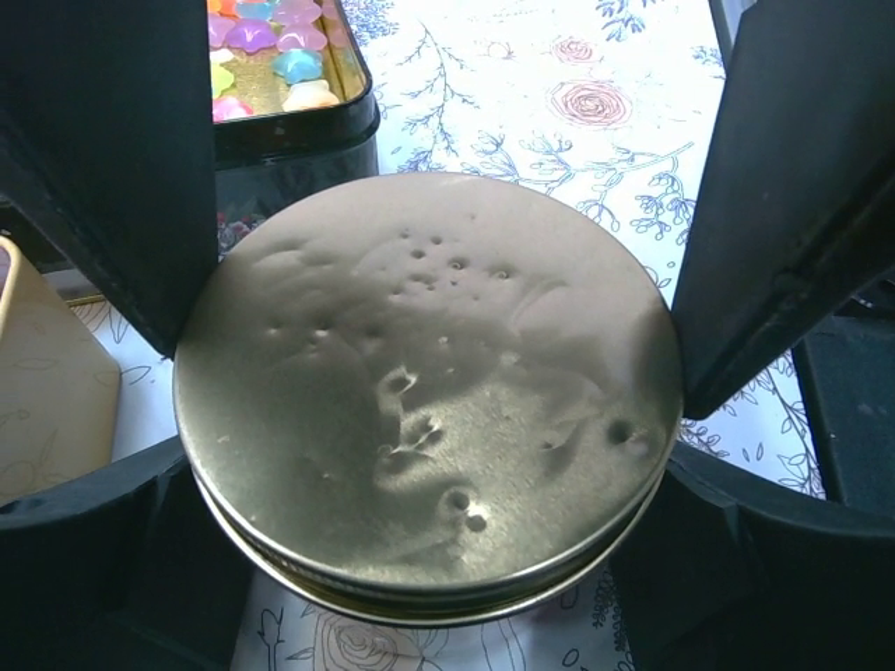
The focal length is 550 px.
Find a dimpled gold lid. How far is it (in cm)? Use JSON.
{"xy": [427, 369], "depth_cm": 8.4}
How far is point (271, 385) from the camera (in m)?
0.08
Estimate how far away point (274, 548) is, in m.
0.07
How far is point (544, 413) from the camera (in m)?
0.08
